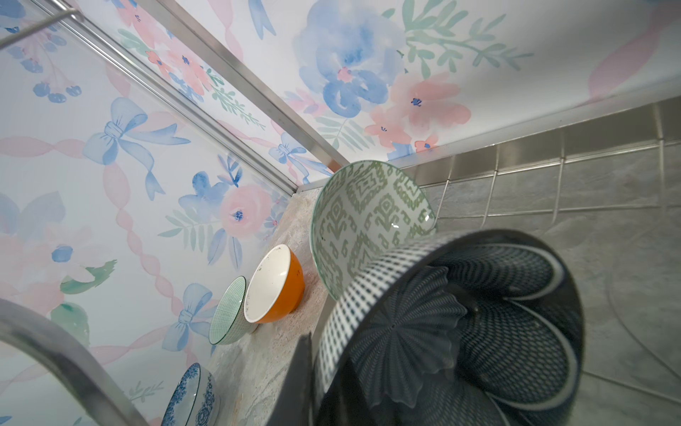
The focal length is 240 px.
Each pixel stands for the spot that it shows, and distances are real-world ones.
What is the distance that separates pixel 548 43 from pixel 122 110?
0.693 m

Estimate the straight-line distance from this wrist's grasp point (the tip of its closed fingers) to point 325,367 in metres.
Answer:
0.033

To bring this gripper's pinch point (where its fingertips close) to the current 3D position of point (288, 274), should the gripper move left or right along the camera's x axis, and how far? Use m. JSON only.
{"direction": "left", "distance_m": 0.046}

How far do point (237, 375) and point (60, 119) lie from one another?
1.825ft

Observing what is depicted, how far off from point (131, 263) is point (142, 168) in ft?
0.640

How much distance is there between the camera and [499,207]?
0.711 feet

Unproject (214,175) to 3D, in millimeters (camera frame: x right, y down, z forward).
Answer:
(-273, -89, 609)

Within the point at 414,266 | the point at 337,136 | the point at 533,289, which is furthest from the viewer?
the point at 337,136

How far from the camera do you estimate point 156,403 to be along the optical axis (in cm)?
52.2

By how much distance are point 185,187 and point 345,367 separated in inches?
23.96

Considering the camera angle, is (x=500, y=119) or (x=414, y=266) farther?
(x=500, y=119)

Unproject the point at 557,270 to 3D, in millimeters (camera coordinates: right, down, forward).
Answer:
(88, 20, 89)

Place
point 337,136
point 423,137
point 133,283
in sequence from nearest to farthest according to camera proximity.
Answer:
point 423,137
point 337,136
point 133,283

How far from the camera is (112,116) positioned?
0.500m

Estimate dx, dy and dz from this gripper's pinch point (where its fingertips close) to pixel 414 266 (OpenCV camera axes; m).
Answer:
(0.026, -0.037, -0.030)

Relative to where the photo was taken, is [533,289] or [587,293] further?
[587,293]

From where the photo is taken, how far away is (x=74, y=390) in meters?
0.126

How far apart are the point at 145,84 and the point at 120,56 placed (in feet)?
0.195

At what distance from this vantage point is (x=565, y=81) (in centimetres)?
21.8

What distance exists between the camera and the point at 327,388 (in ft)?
0.212

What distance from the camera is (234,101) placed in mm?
490

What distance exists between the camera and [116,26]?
0.447m

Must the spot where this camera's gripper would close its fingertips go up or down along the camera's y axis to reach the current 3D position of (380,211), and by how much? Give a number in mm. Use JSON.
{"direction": "up", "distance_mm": 52}

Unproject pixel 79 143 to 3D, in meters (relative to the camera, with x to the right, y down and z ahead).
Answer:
(-0.475, -0.128, 0.467)

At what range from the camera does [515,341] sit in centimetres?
10.4

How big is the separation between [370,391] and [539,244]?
0.085 meters
